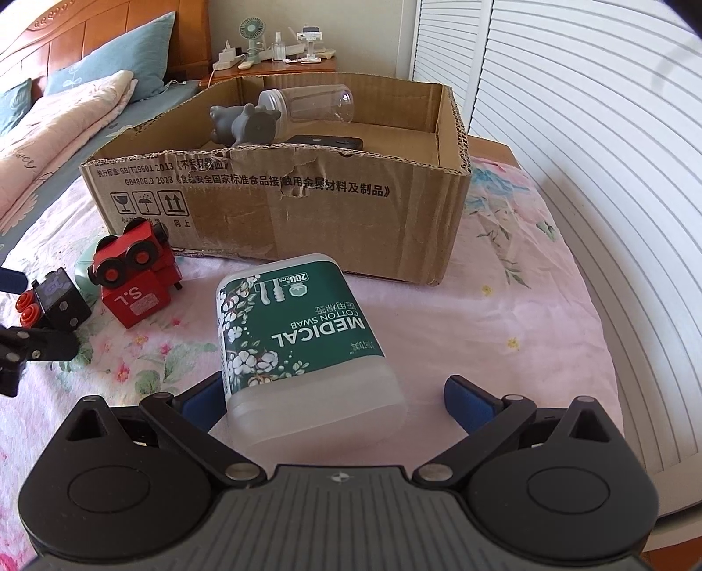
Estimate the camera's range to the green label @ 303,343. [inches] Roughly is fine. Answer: Around 5 in
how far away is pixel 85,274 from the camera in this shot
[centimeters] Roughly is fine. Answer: Around 17 cm
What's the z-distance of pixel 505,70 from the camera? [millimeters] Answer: Around 438 mm
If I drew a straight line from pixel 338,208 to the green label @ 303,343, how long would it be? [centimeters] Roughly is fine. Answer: Around 7 cm
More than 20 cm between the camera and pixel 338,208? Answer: Nope
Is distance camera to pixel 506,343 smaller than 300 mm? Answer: Yep
